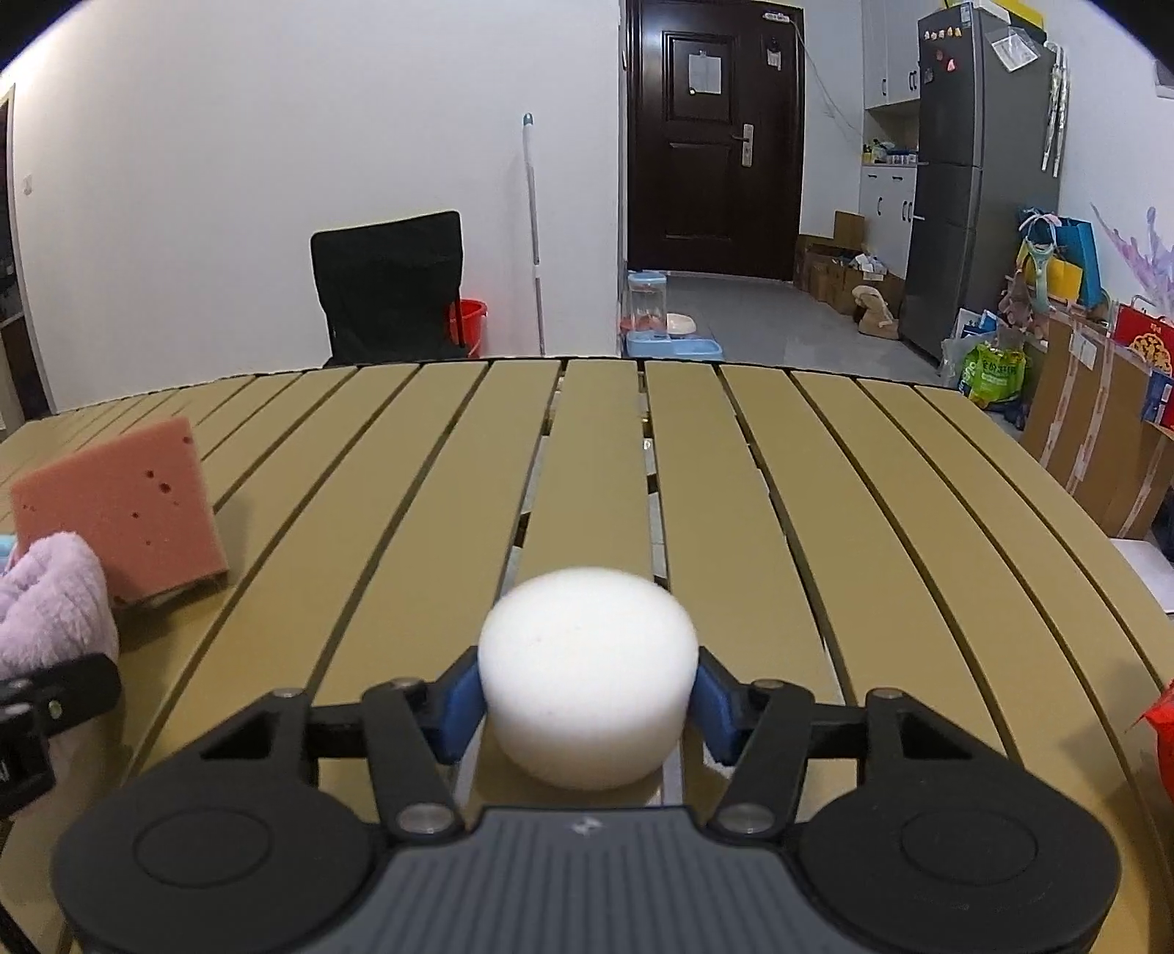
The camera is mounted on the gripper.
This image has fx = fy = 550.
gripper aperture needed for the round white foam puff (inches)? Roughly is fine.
2 inches
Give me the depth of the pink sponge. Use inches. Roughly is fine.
6 inches
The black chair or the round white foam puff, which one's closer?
The round white foam puff
